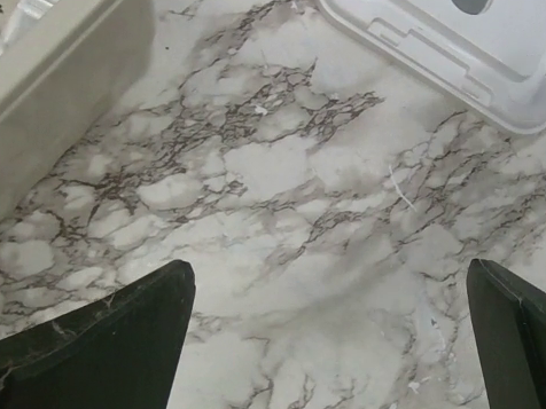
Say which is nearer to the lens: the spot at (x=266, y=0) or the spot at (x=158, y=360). the spot at (x=158, y=360)
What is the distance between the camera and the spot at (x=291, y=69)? 364 mm
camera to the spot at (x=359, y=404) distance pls 333 mm
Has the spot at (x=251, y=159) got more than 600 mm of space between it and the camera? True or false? false
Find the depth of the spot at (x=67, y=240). 336 mm
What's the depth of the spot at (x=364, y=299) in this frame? 344 mm
